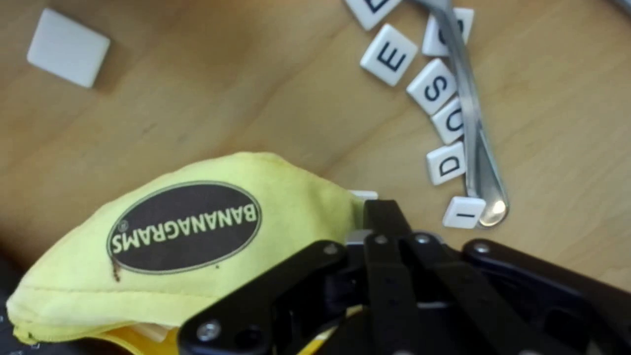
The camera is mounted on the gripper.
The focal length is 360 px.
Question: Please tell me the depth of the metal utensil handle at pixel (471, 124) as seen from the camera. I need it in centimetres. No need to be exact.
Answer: The metal utensil handle at pixel (471, 124) sits about 17 centimetres away.

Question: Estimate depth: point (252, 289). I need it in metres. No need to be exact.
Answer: Looks like 0.10 metres.

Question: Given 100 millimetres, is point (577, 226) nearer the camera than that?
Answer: No.

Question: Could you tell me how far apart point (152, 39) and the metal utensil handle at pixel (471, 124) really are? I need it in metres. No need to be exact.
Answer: approx 0.14 metres

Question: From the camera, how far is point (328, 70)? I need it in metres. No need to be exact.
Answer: Looks like 0.15 metres.

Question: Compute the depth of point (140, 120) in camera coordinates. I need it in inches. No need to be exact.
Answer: 5 inches.

